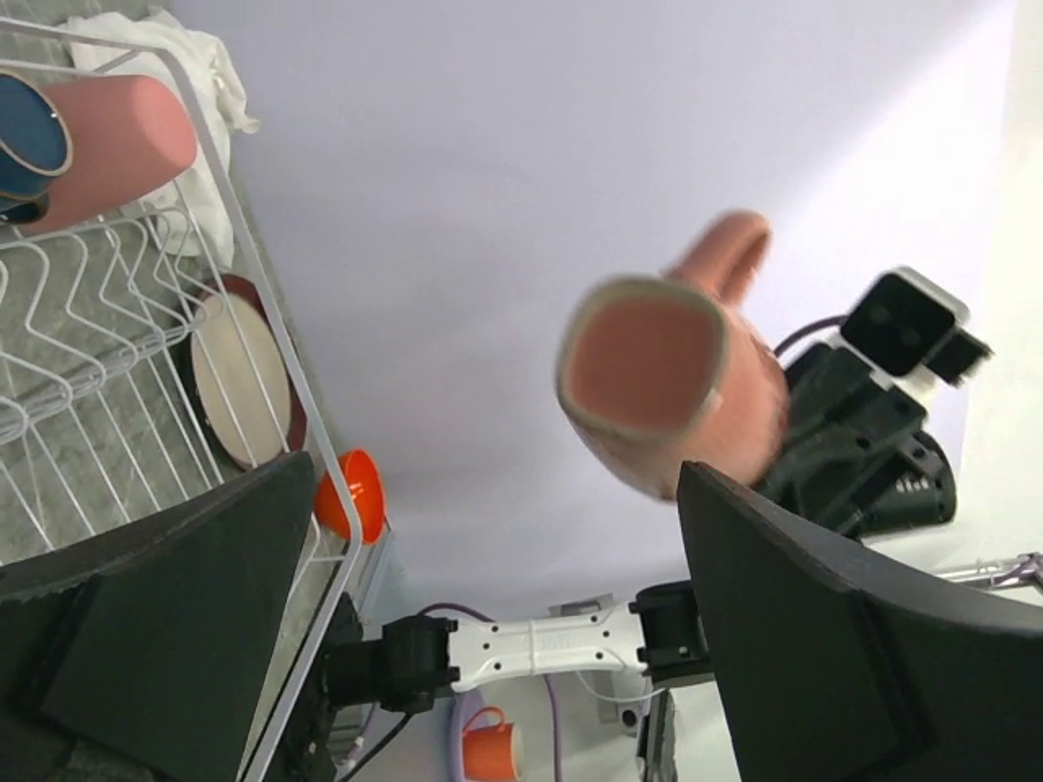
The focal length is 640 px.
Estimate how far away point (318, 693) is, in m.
0.645
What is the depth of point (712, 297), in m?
0.156
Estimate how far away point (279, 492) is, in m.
0.128
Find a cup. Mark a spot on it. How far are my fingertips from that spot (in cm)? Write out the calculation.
Where the fingertips would meet: pixel (493, 471), depth ≈ 14.9 cm
Cup: pixel (494, 748), depth ≈ 98.4 cm
Ahead = object depth - fingertip depth = 98.4 - 14.9 = 83.5 cm
Right of the fingertips ≈ -3.3 cm
Down from the fingertips ≈ 53.1 cm
Straight-line distance = sqrt(ahead^2 + right^2 + down^2) = sqrt(83.5^2 + (-3.3)^2 + 53.1^2) = 99.0 cm
